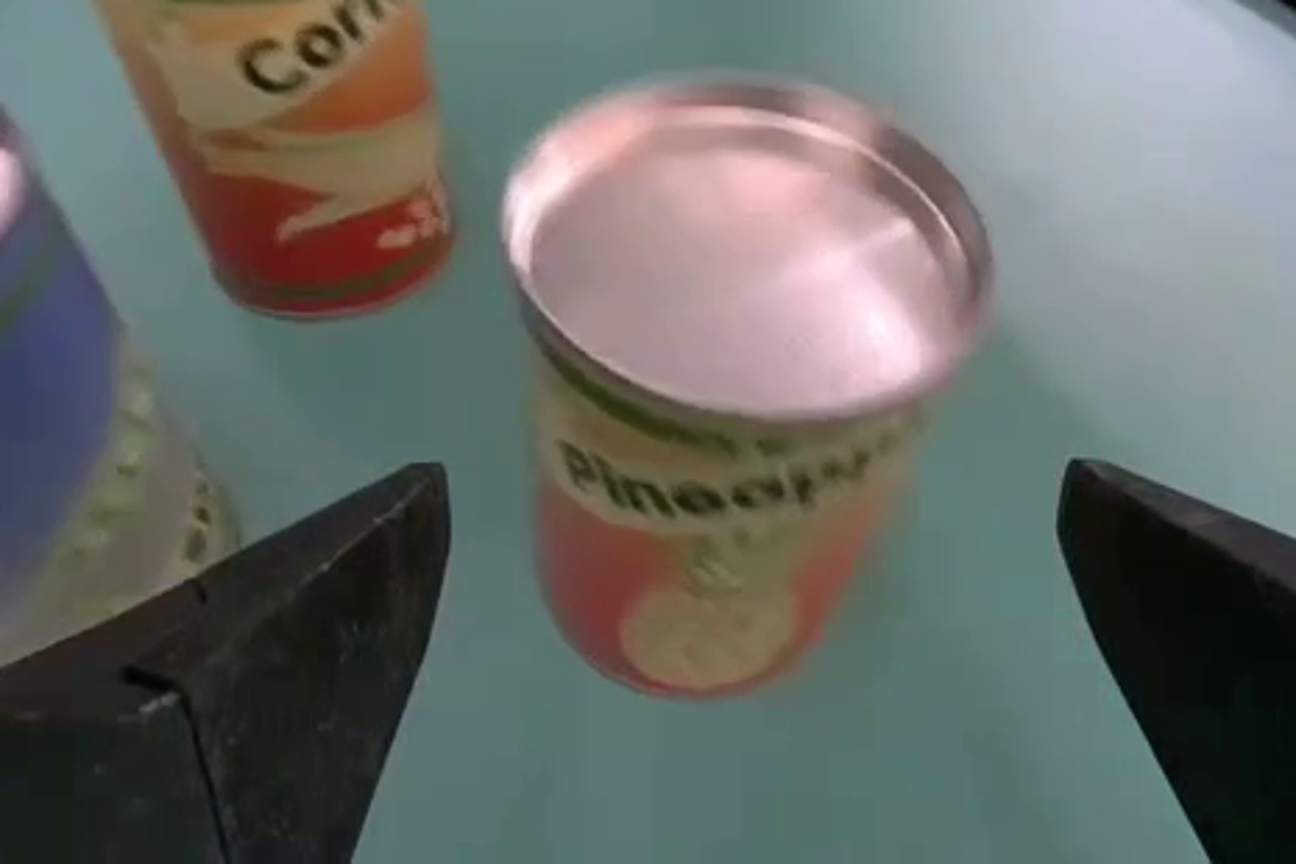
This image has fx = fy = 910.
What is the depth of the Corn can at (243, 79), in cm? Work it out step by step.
Actual span ≈ 6.0 cm
Endpoints: (137, 97), (428, 50)
Span in pixels = √((428 - 137)² + (97 - 50)²) = 295 px
Distance from the camera = focal length · actual span / span in pixels = 910 · 6.0 / 295 = 18.5 cm
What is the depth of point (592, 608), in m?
0.165
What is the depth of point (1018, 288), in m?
0.267
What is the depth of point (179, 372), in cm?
22.2
